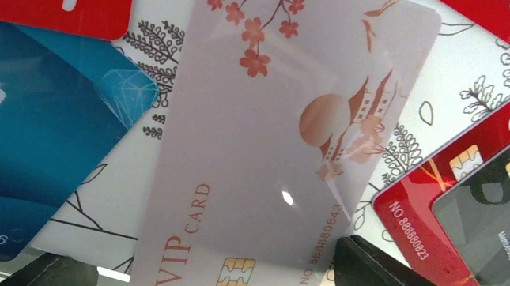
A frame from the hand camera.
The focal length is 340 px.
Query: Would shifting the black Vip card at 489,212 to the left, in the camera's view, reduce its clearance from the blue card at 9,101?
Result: yes
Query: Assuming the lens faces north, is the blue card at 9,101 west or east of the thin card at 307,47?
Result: west
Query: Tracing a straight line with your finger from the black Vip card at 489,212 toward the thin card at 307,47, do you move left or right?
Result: left
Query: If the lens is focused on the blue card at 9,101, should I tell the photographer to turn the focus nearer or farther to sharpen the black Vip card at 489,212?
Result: farther
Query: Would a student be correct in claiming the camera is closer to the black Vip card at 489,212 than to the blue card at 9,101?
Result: no
